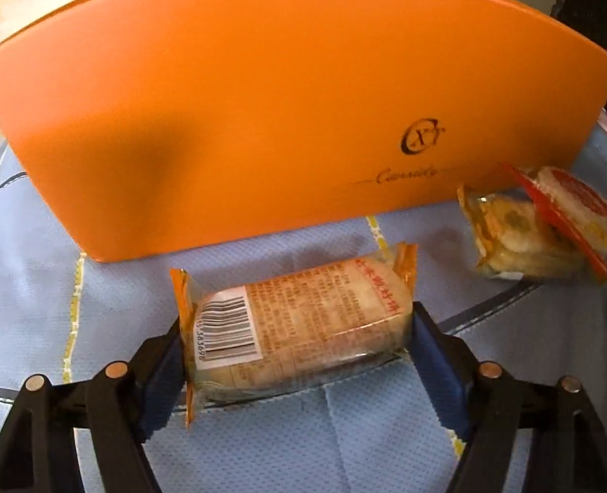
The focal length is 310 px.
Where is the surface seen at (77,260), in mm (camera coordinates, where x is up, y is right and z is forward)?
(-12, -155, 172)

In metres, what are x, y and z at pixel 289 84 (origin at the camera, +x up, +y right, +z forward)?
(0.054, -0.005, 0.093)

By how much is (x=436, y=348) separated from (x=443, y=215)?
125 mm

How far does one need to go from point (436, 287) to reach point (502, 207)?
5.9 centimetres

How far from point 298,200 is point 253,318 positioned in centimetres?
6.6

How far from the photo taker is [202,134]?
0.337 feet

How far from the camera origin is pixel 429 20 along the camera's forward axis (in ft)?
0.254

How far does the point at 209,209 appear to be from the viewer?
140 millimetres

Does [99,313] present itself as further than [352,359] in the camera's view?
Yes

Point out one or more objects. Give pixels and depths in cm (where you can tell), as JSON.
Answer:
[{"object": "blue cloth", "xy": [257, 476], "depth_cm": 10.8}, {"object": "clear rice-cracker packet", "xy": [297, 324]}, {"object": "orange box", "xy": [282, 97], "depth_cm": 9.7}]

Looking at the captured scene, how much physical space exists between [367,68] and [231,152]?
0.060 metres

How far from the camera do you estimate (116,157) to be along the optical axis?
99mm

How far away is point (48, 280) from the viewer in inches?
6.38

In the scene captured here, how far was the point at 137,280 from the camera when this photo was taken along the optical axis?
16.0 centimetres

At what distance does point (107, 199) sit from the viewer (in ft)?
0.381

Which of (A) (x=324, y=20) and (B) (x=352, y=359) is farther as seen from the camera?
(B) (x=352, y=359)

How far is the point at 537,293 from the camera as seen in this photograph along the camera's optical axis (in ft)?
0.505

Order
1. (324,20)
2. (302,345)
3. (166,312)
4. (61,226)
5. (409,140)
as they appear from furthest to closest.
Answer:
(61,226)
(166,312)
(409,140)
(302,345)
(324,20)
